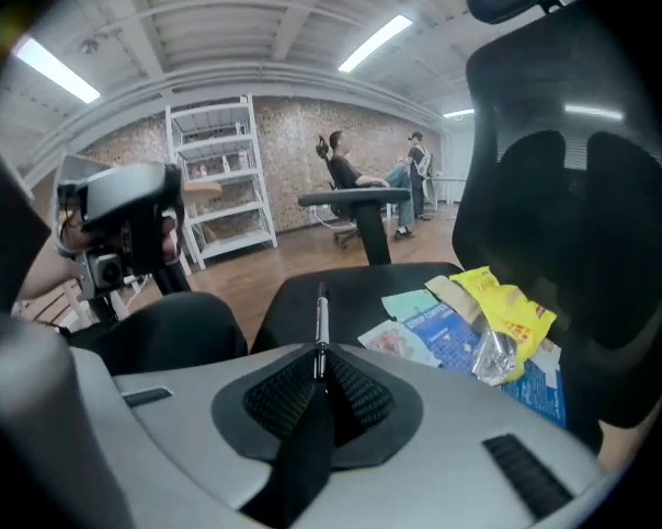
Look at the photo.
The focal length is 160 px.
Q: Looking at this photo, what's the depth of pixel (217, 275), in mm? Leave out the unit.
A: 1436
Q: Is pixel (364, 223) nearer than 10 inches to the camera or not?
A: No
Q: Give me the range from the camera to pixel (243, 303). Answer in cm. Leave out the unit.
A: 101.0
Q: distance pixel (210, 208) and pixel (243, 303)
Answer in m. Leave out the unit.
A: 1.783
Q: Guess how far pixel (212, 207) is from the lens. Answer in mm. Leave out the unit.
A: 1934
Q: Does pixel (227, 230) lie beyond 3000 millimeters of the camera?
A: No
